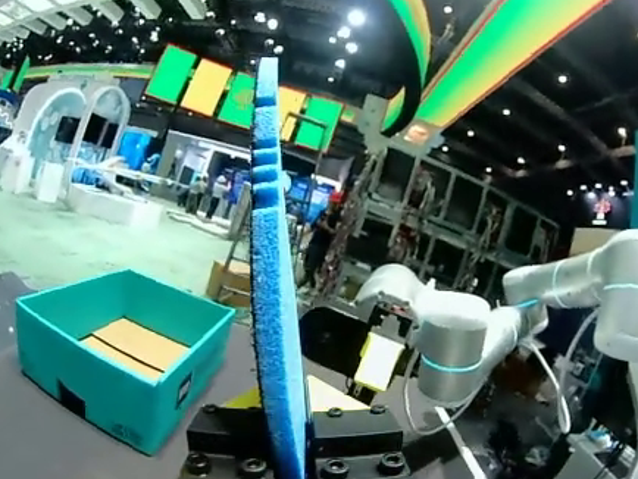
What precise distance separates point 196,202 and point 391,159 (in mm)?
5211

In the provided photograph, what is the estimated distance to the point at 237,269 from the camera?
291.6 cm

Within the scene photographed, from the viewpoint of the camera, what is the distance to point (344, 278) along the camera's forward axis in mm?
2402

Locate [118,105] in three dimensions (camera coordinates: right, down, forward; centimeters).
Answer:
(-387.9, -274.1, 477.1)

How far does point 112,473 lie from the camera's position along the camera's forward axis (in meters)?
0.251

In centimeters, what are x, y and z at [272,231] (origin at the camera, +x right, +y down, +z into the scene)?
(-1.1, -0.2, 7.3)

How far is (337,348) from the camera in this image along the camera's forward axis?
0.297 meters

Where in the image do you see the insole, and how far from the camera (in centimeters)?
[275,354], 6.7 centimeters

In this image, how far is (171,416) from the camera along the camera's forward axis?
380 mm

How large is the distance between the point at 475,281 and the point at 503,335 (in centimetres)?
223.3

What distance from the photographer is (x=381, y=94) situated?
6352 mm

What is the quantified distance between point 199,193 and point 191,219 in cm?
68.0

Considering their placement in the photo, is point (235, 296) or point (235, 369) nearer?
point (235, 369)

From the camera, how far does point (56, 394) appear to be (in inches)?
12.30

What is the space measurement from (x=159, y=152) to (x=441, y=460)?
7319mm

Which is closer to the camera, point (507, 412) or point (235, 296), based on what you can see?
point (507, 412)

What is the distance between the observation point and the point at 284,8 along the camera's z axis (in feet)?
14.935

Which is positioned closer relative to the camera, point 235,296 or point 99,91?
point 235,296
